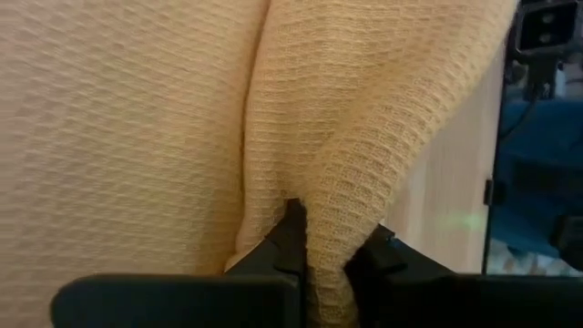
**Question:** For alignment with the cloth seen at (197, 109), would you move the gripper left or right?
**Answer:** left

